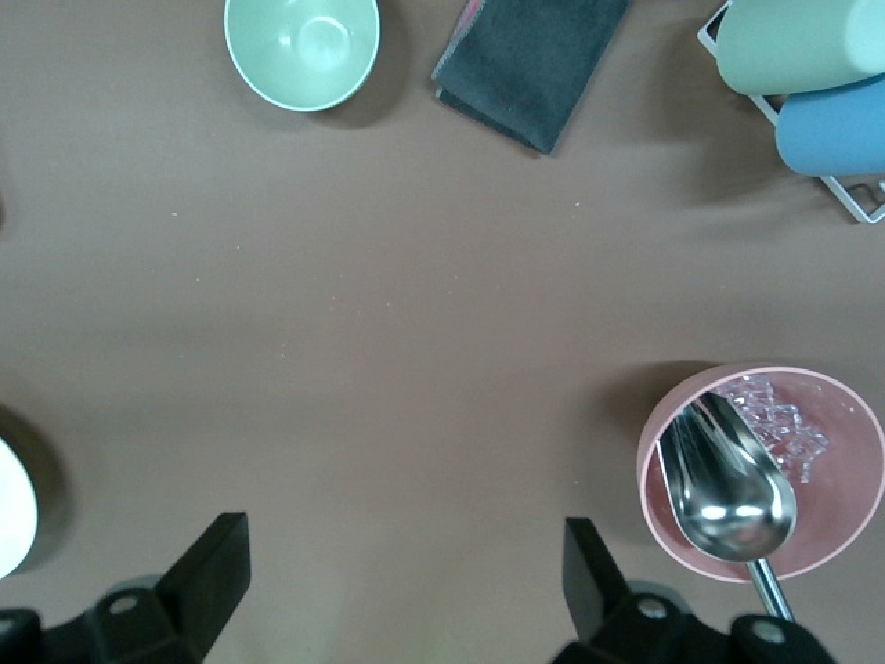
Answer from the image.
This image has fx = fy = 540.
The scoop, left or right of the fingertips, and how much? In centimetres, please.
25.1 centimetres right.
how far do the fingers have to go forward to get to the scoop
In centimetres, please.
27.5 centimetres.
